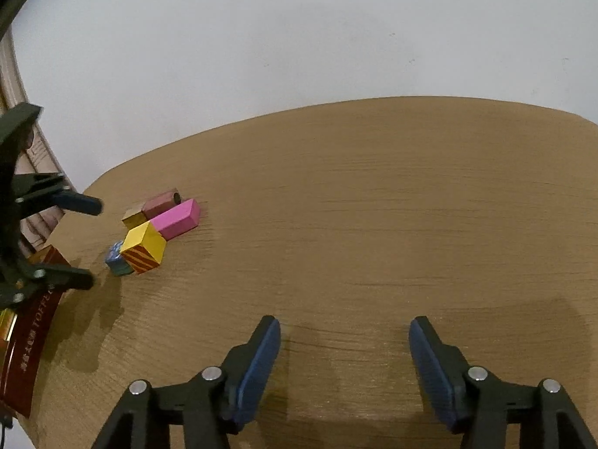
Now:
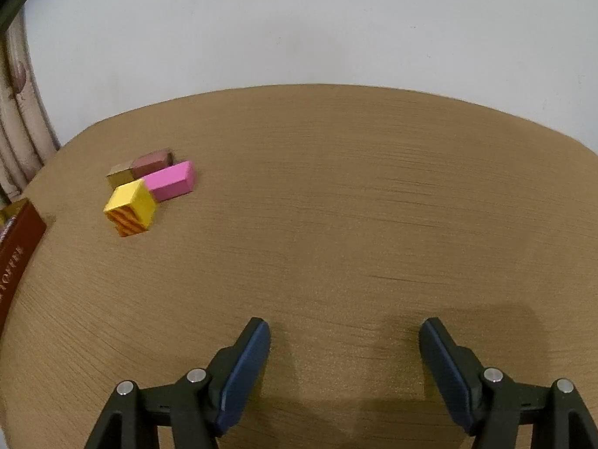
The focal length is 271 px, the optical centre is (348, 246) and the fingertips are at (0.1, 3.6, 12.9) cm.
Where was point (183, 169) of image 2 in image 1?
[188, 206]
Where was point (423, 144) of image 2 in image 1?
[410, 148]
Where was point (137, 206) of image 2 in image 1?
[149, 245]
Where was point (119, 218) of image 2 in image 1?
[133, 257]
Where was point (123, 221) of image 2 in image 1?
[137, 259]
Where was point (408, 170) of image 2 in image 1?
[395, 177]
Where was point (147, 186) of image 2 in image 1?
[157, 226]
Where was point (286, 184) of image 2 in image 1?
[280, 207]
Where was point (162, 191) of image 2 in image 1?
[171, 229]
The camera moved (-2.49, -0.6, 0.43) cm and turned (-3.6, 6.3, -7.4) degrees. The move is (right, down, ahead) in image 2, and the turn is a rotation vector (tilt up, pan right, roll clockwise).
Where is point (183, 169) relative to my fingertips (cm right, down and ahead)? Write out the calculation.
Match in image 1: (188, 206)
Lens distortion: large, but it has little effect on this depth
Without the rotation = (188, 206) rotated by (3.6, -6.3, 7.4) degrees = (151, 160)
Shift in x = 151 - 183 = -32 px
Pixels from centre = 151 - 348 = -197 px
Depth = (focal length · move right - pixels from centre · move ahead) / shift = (271 · (-2.49) - (-197) · 0.43) / (-32) = (-674.79 - (-84.71)) / (-32) = -590.08 / (-32) = 18.4 cm
Right of the camera ≈ -13.5 cm
Down from the camera ≈ -6.3 cm
From the fingertips = (right, down, depth) - fingertips = (-13.5, -6.3, 18.4) - (0.1, 3.6, 12.9) = (-13.6, -9.9, 5.5) cm
Between the fingers? no
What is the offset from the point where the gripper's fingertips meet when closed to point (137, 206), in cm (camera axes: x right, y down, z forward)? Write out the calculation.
Match in image 1: (149, 245)
Lens distortion: large, but it has little effect on this depth
Without the rotation = (149, 245) rotated by (3.6, -6.3, 7.4) degrees = (101, 197)
Shift in x = 101 - 137 = -36 px
Pixels from centre = 101 - 348 = -247 px
Depth = (focal length · move right - pixels from centre · move ahead) / shift = (271 · (-2.49) - (-247) · 0.43) / (-36) = (-674.79 - (-106.21)) / (-36) = -568.58 / (-36) = 15.8 cm
Right of the camera ≈ -16.1 cm
Down from the camera ≈ -3.0 cm
From the fingertips = (right, down, depth) - fingertips = (-16.1, -3.0, 15.8) - (0.1, 3.6, 12.9) = (-16.2, -6.6, 2.9) cm
Between the fingers? no
